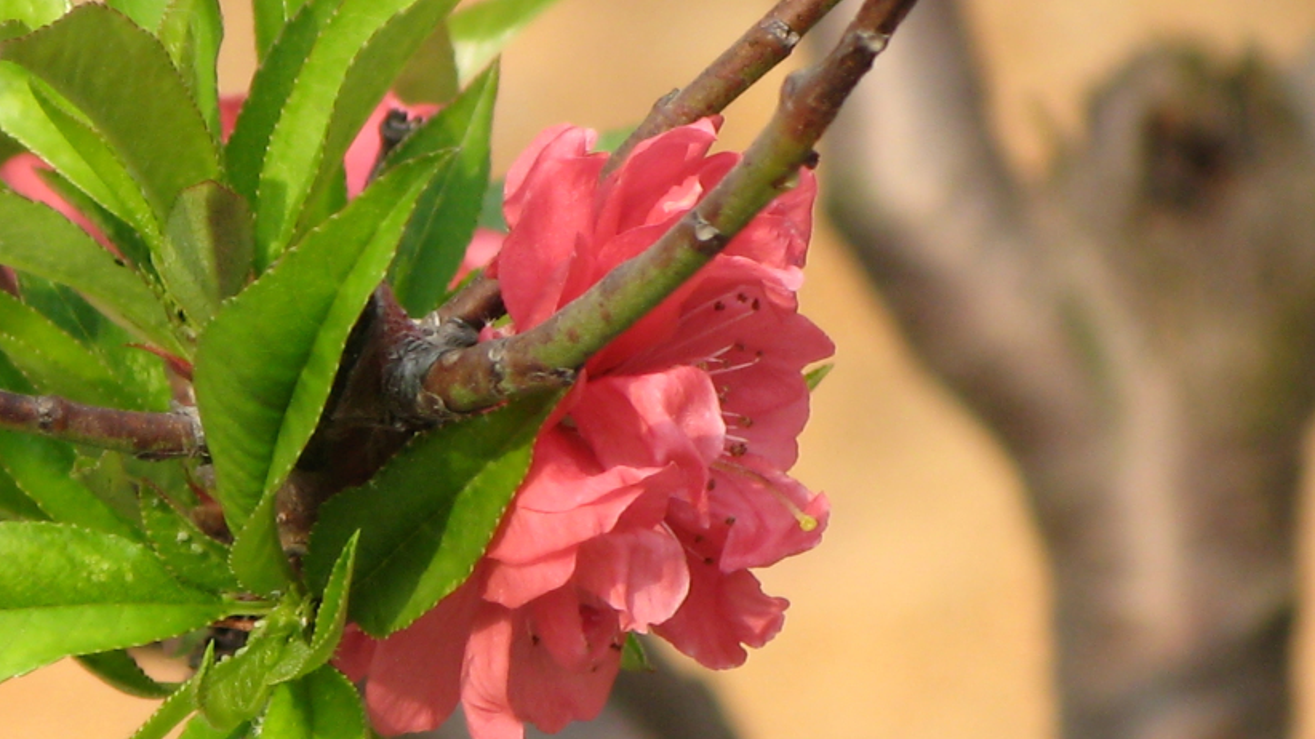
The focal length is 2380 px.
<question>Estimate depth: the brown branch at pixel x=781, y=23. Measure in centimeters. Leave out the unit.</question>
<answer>17.8</answer>
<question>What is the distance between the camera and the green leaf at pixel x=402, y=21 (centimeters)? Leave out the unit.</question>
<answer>18.7</answer>
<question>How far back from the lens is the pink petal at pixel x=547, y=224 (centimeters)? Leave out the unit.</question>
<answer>18.2</answer>
